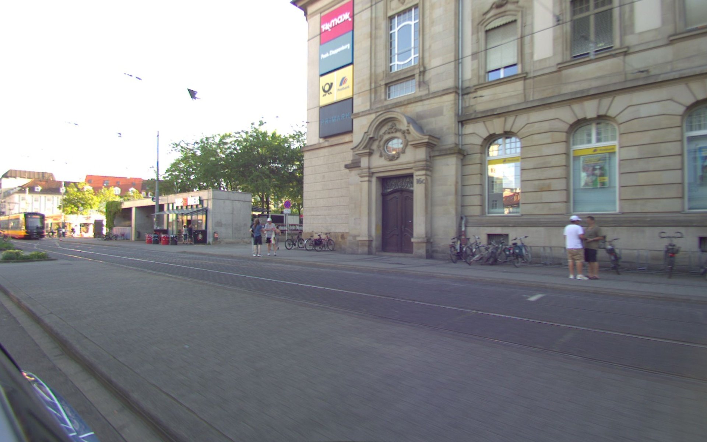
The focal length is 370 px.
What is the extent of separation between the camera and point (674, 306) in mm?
7081

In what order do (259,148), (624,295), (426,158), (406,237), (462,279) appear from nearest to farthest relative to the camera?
(624,295)
(462,279)
(426,158)
(406,237)
(259,148)

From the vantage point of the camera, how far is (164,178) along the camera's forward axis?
45746mm

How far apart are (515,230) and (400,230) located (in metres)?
5.67

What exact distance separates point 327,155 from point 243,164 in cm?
1664

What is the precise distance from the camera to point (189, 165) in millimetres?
44256

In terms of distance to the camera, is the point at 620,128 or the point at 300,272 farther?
the point at 620,128

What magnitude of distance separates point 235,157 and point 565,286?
37155 mm

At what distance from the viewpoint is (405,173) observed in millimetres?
18015

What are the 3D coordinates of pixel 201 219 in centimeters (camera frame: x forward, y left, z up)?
(3317, 1322, 2)

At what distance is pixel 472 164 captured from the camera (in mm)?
16707

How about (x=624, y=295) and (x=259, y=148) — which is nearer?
(x=624, y=295)

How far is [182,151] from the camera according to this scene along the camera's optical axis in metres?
47.2

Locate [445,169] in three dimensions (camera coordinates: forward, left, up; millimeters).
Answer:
(16860, -4478, 2236)

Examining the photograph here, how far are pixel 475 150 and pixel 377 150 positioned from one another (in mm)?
4855

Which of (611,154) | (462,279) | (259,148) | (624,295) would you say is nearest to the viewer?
(624,295)

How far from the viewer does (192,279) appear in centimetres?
1031

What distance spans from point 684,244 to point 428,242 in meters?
8.66

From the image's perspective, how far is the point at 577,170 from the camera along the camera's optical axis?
14.5 meters

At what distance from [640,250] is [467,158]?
7.27m

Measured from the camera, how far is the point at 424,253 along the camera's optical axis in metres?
16.8

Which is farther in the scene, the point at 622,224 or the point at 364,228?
the point at 364,228

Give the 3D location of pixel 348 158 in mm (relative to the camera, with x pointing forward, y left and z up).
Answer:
(22812, -18, 3675)
